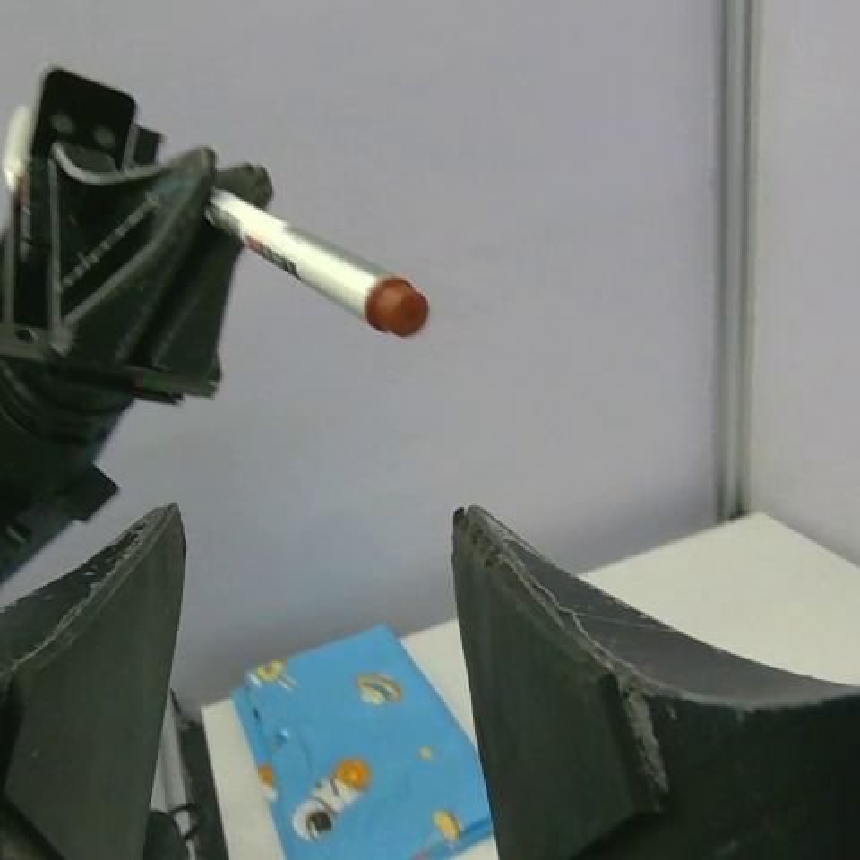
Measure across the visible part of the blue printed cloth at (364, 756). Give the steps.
Physical span: about 18.4 cm
Opposite edges: (266, 791), (457, 725)
Apparent span = sqrt((457 - 266)^2 + (791 - 725)^2) = 202 px
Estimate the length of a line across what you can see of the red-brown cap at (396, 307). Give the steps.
Physical span: about 1.1 cm
Opposite edges: (366, 307), (427, 307)
Apparent span = 427 - 366 = 61 px
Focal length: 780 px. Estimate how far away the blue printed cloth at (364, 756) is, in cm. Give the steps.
Depth = focal length * physical span / apparent span = 780 * 18.4 / 202 = 71.0 cm
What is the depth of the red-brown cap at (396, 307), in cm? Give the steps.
Depth = focal length * physical span / apparent span = 780 * 1.1 / 61 = 14.1 cm
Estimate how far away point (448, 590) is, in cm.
92.1
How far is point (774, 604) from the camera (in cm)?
79.0
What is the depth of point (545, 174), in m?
0.773
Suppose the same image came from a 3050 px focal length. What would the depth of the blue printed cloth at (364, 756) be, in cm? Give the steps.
Depth = focal length * physical span / apparent span = 3050 * 18.4 / 202 = 277.8 cm
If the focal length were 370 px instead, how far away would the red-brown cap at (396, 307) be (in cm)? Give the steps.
Depth = focal length * physical span / apparent span = 370 * 1.1 / 61 = 6.7 cm
